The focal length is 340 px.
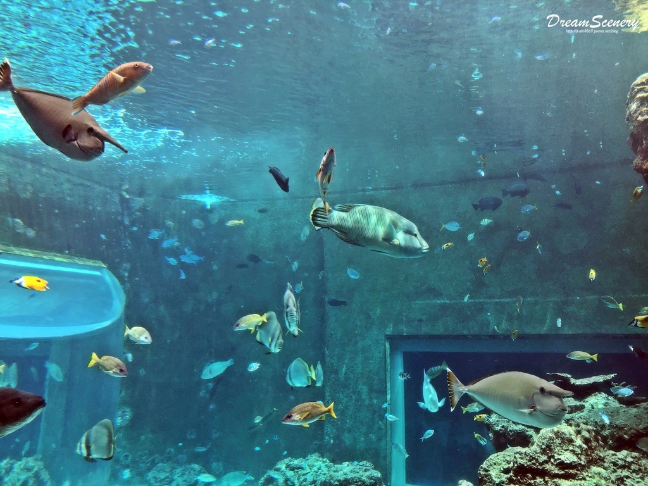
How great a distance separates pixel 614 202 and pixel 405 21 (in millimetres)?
7143

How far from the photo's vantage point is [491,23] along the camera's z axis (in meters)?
7.79

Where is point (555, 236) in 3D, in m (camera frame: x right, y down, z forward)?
(6.41, -0.17, 9.41)

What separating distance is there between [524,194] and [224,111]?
9393 millimetres

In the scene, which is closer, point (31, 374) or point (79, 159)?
point (79, 159)

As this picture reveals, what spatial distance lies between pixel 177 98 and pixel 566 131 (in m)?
11.8

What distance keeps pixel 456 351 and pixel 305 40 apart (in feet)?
31.2

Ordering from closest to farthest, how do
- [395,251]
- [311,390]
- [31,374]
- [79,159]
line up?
[79,159] < [395,251] < [311,390] < [31,374]

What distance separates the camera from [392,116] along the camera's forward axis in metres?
10.9

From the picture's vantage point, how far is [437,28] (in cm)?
791

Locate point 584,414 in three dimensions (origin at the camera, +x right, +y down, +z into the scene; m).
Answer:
(3.46, 2.28, 4.51)

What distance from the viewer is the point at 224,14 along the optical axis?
7570 millimetres

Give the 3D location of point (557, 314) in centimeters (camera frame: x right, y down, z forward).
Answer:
(604, 185, 877)

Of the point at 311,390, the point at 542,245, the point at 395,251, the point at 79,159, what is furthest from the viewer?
the point at 311,390

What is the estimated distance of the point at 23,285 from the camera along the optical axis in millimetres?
5742

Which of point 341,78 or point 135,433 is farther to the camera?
point 135,433

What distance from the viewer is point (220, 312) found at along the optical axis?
14.1 m

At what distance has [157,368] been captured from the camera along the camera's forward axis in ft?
43.7

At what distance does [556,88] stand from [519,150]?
1960 mm

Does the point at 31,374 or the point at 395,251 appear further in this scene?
the point at 31,374

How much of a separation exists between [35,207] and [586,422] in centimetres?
1541

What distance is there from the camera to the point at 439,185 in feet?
35.5

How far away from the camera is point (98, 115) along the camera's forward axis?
11.4 metres
